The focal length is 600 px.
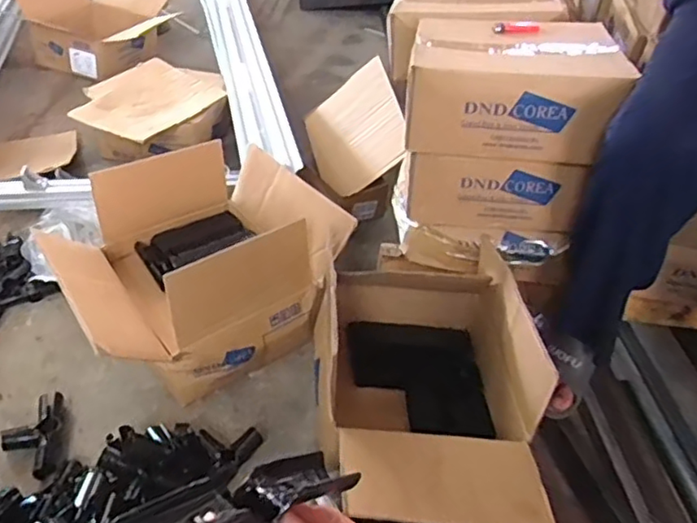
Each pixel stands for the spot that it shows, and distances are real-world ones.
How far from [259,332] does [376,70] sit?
2.484 feet

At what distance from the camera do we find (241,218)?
4.084 ft

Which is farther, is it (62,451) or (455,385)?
(455,385)

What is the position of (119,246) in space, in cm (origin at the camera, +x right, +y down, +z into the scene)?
(-44.2, -3.1, 113.5)

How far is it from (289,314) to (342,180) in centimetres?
51.1

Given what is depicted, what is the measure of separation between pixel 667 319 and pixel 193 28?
2148mm

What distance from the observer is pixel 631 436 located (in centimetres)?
103.2

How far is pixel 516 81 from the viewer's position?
0.842 m

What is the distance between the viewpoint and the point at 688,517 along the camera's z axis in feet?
3.089

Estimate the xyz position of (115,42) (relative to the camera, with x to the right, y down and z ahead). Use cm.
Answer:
(-79.1, -74.0, 193.5)

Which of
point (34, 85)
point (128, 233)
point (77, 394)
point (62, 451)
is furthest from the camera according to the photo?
point (34, 85)

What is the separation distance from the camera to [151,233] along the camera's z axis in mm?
1170

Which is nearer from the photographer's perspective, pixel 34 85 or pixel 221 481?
pixel 221 481

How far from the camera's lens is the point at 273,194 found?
1162 mm

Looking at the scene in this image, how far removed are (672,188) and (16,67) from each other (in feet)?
6.496

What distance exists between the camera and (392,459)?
79.6cm

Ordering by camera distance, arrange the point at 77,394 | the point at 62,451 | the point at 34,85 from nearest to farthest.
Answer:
the point at 62,451 → the point at 77,394 → the point at 34,85

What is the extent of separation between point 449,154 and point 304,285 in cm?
34.6

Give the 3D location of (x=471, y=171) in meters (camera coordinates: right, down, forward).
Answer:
(0.193, -0.147, 0.965)

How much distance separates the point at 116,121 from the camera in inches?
56.60

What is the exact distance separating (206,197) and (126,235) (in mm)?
177

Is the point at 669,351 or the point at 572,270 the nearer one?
the point at 572,270

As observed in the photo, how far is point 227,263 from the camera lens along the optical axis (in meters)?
0.936
